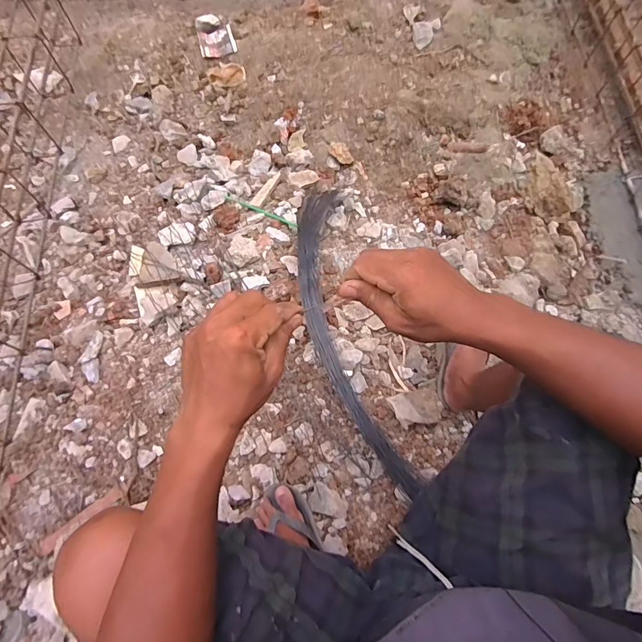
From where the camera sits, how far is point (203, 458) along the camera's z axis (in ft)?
1.057

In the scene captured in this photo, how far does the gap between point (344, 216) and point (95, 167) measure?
2.290 ft

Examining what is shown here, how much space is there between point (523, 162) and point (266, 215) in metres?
0.690

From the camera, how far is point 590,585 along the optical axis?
415 millimetres

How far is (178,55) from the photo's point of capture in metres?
1.187

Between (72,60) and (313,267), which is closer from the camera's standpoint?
(313,267)

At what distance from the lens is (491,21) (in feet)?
3.952

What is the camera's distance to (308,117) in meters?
1.129

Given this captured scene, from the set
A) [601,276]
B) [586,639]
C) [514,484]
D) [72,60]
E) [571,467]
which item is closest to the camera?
[586,639]

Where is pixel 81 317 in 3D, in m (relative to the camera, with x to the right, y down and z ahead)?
(-0.568, -0.008, 0.948)

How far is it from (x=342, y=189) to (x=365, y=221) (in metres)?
0.108

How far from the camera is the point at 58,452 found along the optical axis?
815 mm

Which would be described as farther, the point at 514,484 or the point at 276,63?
the point at 276,63

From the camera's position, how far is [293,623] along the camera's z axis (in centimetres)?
42.3

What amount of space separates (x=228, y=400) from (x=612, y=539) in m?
0.396

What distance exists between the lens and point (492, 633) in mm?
354

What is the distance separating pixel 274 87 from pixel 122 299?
74.0cm

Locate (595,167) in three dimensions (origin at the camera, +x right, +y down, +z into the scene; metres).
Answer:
(0.778, -0.435, 1.132)

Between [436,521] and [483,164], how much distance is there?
91.3 centimetres

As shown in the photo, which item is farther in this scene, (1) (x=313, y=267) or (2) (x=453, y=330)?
(1) (x=313, y=267)

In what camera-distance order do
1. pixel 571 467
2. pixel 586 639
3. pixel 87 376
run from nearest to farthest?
pixel 586 639, pixel 571 467, pixel 87 376

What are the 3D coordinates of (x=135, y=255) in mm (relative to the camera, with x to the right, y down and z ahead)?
(-470, -166, 1011)

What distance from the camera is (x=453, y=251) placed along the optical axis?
100.3 cm
